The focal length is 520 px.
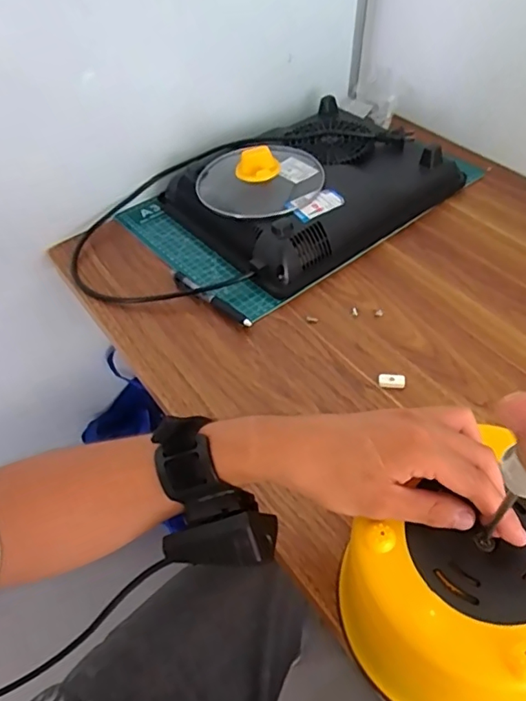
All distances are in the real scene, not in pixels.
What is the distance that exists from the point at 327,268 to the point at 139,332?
23.3 centimetres

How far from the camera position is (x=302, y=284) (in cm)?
61.9

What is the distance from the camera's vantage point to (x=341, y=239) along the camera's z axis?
64.0cm

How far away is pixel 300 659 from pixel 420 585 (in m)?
0.84

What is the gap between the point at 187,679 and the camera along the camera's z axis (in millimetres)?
507

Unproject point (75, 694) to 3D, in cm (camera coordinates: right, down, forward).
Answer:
(-17.9, 33.1, 50.4)

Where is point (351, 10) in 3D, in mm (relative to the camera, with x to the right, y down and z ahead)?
(137, -515, 795)

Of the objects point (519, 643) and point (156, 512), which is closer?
point (519, 643)

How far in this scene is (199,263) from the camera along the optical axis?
0.67 m

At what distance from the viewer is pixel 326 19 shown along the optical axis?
778 mm

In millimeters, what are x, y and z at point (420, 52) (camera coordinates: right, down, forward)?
(262, -490, 849)

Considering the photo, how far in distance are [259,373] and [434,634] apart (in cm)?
32.3

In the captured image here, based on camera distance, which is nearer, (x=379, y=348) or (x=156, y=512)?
(x=156, y=512)

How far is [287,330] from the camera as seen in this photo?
57.7 centimetres

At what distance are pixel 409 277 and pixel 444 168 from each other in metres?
0.20

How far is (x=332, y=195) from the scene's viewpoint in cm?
63.4

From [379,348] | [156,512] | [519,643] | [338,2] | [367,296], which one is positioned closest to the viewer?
[519,643]

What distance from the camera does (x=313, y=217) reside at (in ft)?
2.05

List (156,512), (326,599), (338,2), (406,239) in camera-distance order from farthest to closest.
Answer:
1. (338,2)
2. (406,239)
3. (326,599)
4. (156,512)

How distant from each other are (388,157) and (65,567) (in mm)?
629

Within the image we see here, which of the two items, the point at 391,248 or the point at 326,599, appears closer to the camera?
the point at 326,599

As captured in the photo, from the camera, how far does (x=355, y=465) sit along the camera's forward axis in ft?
0.91

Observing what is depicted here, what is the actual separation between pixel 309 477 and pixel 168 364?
1.011 feet
